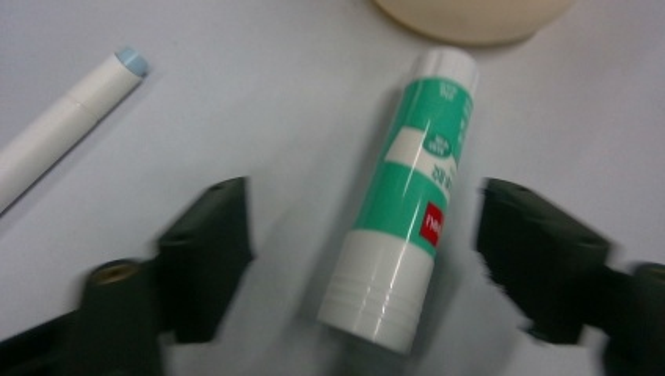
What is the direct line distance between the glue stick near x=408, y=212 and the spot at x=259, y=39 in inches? 4.1 inches
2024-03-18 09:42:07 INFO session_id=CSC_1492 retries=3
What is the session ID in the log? CSC_1492
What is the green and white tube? A glue stick
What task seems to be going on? Picking up a glue stick
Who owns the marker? I can't tell from the photo who owns it.
